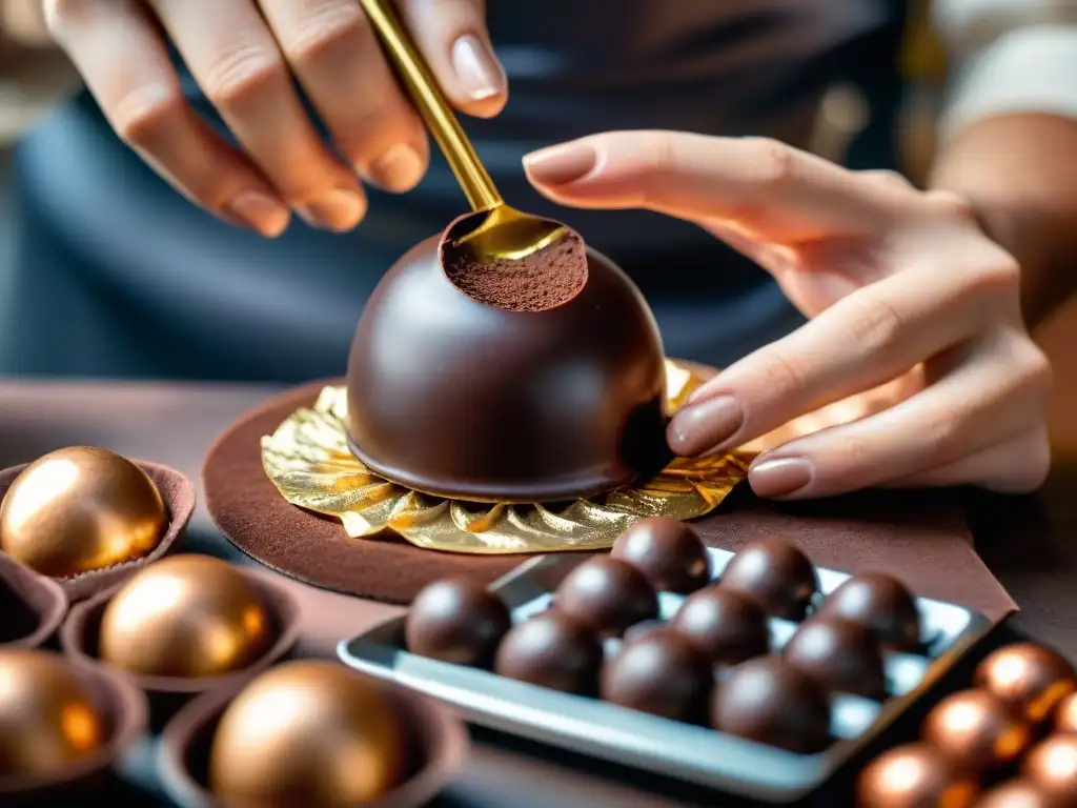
Query: What's the real length of the brown paper cup at (181,685), longest dimension? Answer in cm. Leave out the unit.
Result: 4.3
Query: Which would the camera see as farther away: the chocolate truffle at (508,379) or the copper metallic sphere at (184,620)?
Result: chocolate truffle
Query: How long is the copper metallic sphere at (184,620) in reality? Answer in cm. Leave out the unit.
Result: 3.2
Query: closest to cam between the brown paper cup at (181,685) and the crinkled gold foil at (473,525)?
Result: brown paper cup
Query: How far should the jaws open to grab the chocolate truffle at (508,379)? Answer in cm. Leave out the unit.
Result: 7.1
Query: Say how far the copper metallic sphere at (184,620) is from the crinkled gold foil at (473,525). Answer in cm. Leave out the unit.
Result: 8.8
Query: What does the crinkled gold foil at (473,525) measure lengthwise? Answer in cm. Leave out the unit.
Result: 10.6
